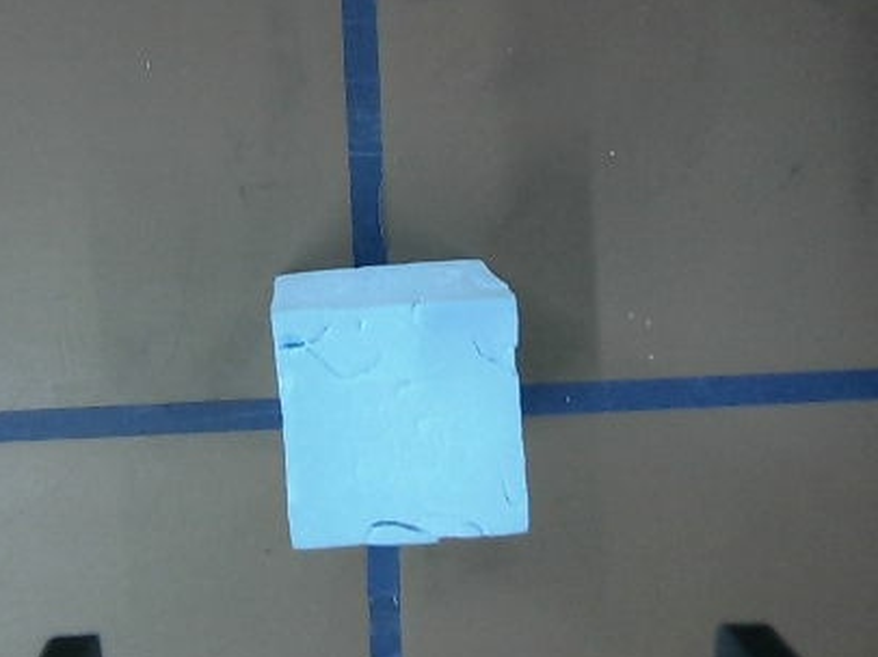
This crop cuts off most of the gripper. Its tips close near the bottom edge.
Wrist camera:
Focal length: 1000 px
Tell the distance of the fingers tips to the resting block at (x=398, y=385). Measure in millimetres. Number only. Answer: 91
